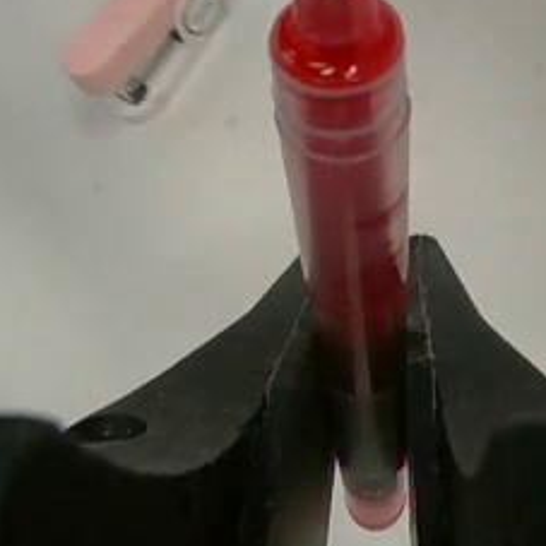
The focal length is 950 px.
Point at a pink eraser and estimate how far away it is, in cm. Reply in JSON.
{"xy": [123, 32], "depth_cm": 35.4}
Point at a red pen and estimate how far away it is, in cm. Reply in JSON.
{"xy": [337, 42], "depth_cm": 6.2}
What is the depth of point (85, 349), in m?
0.36
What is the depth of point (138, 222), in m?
0.37
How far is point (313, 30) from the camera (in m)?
0.06
